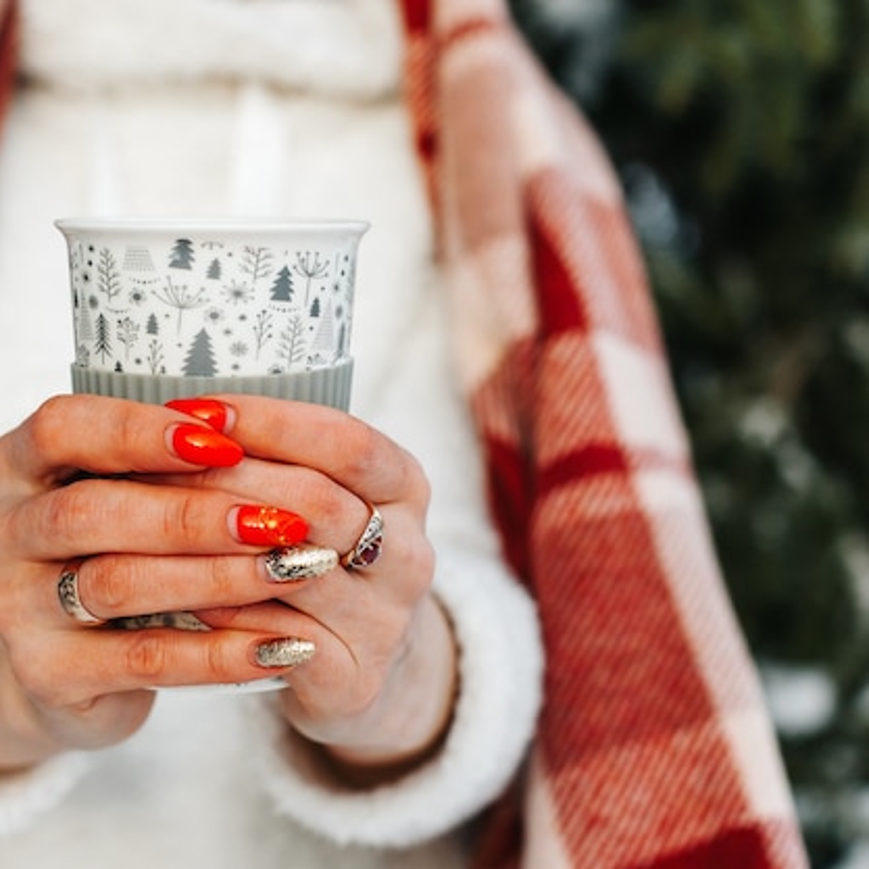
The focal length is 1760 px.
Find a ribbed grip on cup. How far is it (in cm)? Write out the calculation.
Position in the image: (209, 386)
Edge pixels: (71, 384), (351, 386)
Span in the image = √((351 − 71)² + (386 − 384)²) = 280 px
Physical span ≈ 8.4 cm
Depth = focal length × physical span / span in the image = 1760 × 8.4 / 280 = 52.8 cm
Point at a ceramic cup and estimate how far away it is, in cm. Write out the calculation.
Position in the image: (213, 307)
Edge pixels: (71, 303), (351, 311)
Span in the image = √((351 − 71)² + (311 − 303)²) = 280 px
Physical span ≈ 8.1 cm
Depth = focal length × physical span / span in the image = 1760 × 8.1 / 280 = 50.9 cm
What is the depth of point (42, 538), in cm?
55.3
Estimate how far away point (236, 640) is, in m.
0.537
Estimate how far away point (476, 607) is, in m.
0.732
